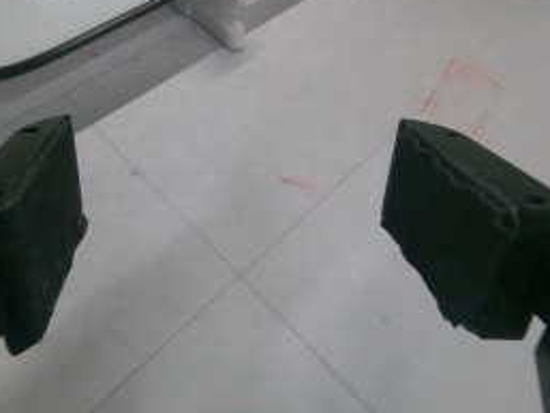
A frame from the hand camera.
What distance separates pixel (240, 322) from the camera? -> 0.141m
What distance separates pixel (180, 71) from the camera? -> 0.182m
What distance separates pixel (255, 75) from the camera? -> 0.192m
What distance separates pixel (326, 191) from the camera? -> 0.174m
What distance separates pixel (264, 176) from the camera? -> 0.169m
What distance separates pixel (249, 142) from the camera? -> 0.175m
